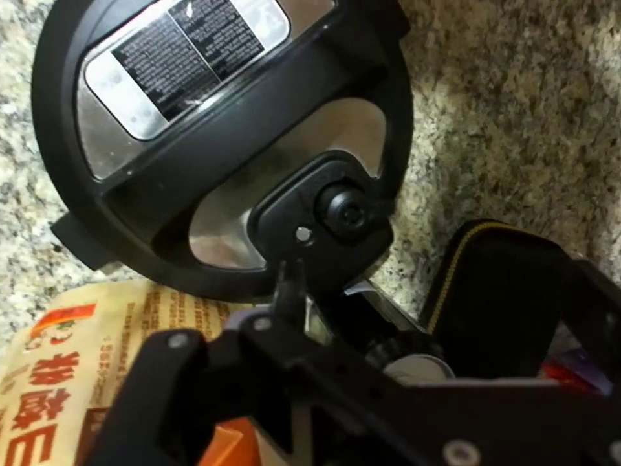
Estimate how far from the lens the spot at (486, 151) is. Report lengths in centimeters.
35.7
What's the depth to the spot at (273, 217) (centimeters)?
27.6
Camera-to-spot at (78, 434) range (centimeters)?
20.9
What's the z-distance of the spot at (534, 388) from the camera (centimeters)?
9.2
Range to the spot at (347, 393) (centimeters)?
8.5
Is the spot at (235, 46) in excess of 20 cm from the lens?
Yes
